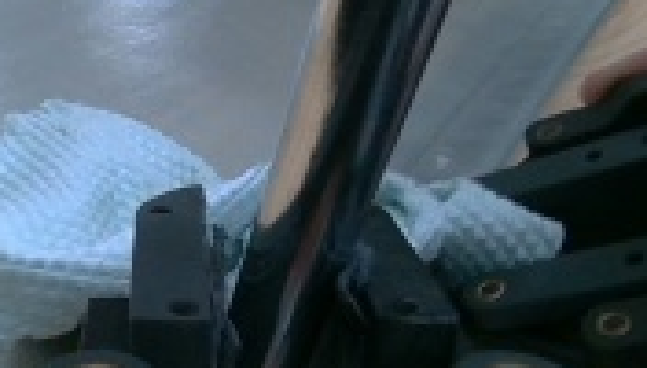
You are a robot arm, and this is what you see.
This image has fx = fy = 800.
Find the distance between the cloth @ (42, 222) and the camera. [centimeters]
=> 14.3 cm
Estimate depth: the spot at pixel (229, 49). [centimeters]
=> 32.2 cm
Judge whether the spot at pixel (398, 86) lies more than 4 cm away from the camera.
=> Yep
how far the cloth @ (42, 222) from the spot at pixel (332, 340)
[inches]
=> 3.0 in
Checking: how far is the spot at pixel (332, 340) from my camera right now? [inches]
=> 3.6 in
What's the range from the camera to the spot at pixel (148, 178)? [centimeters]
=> 16.5 cm
